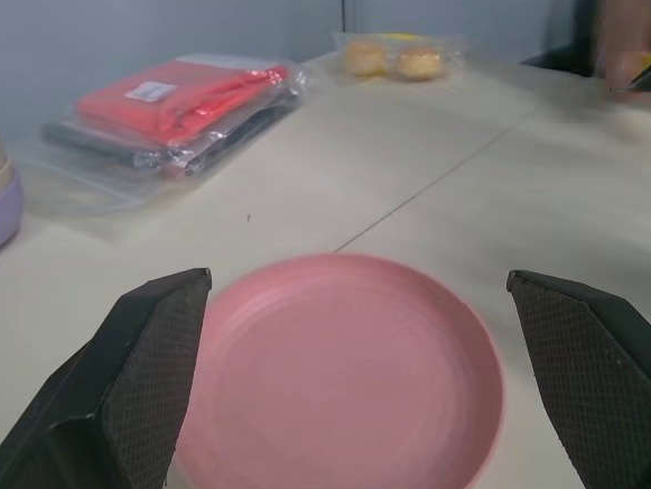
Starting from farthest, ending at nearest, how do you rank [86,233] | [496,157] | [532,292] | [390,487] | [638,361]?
[496,157] → [86,233] → [390,487] → [532,292] → [638,361]

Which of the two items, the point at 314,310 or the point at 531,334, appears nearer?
the point at 531,334

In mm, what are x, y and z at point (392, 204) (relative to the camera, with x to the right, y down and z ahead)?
(63, -37, 413)

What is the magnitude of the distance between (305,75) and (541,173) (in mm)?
316

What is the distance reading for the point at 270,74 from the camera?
54.9 centimetres

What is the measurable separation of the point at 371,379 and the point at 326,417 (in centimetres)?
3.6

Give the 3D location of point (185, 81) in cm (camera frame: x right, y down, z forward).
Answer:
(-16.4, -19.2, 52.0)

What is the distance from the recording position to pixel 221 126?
49.1 cm

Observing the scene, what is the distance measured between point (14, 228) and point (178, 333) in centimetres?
39.9

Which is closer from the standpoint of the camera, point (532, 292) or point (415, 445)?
point (532, 292)

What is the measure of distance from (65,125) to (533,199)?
491 millimetres

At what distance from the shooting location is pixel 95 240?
1.300 feet

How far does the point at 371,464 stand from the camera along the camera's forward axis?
0.224m

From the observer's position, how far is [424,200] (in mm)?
416

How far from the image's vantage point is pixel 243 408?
0.835 ft

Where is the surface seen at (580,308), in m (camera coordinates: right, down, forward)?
(0.044, 0.011, 0.075)

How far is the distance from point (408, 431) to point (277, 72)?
0.461 metres

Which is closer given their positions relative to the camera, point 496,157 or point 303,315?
point 303,315

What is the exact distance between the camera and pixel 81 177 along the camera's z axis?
475mm

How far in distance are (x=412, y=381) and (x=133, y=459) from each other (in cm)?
22.0

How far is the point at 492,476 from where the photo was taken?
0.710 ft

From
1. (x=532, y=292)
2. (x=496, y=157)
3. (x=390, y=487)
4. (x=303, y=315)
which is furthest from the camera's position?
(x=496, y=157)

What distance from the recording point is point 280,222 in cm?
40.0
